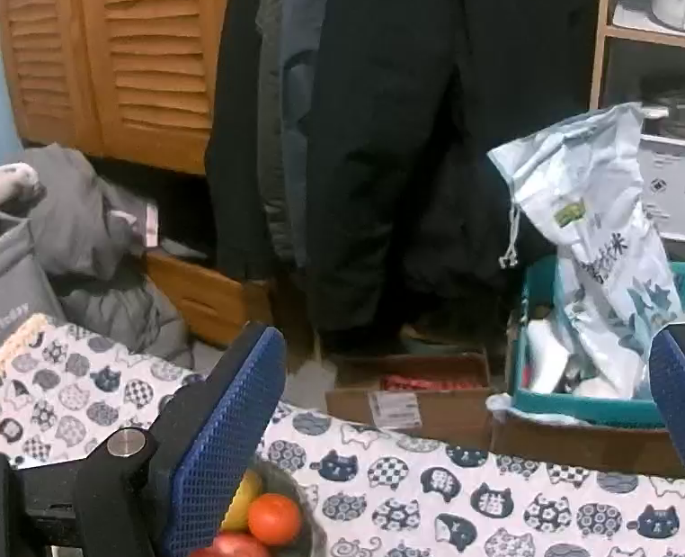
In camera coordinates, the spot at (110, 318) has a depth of 102.6 cm.
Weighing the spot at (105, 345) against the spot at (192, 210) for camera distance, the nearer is the spot at (105, 345).
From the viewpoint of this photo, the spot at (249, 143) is 73.8 cm away.
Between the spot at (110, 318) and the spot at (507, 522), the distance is 84.0 cm.
